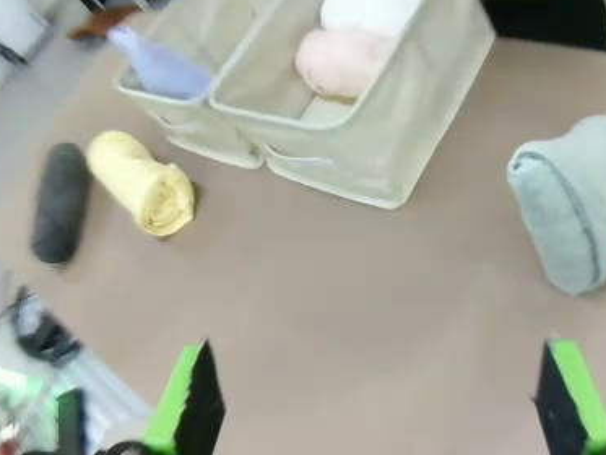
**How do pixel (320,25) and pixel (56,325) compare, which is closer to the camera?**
pixel (320,25)

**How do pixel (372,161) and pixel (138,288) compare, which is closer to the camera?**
pixel (372,161)

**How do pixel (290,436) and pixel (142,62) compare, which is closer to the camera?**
pixel (290,436)

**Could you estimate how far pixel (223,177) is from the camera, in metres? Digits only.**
0.802

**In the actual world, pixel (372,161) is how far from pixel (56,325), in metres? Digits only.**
0.750

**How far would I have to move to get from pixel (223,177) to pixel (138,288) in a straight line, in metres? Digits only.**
0.190

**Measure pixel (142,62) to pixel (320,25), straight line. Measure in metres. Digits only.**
0.249

